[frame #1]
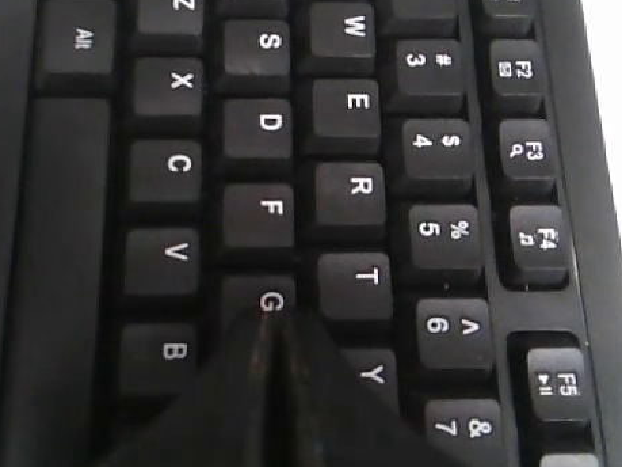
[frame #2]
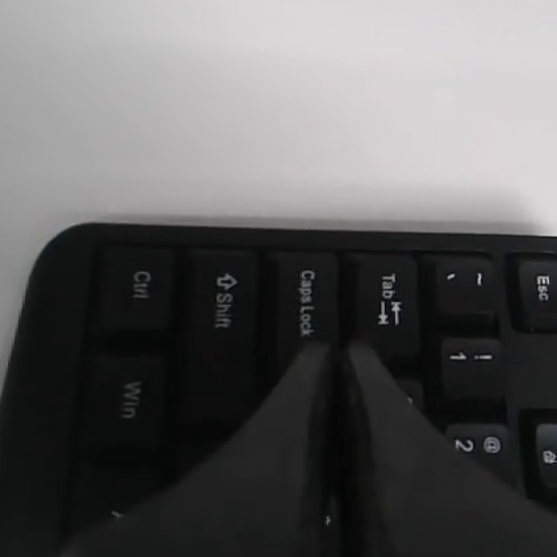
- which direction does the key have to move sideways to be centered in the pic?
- Right
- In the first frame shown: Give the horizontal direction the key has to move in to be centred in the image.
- Right
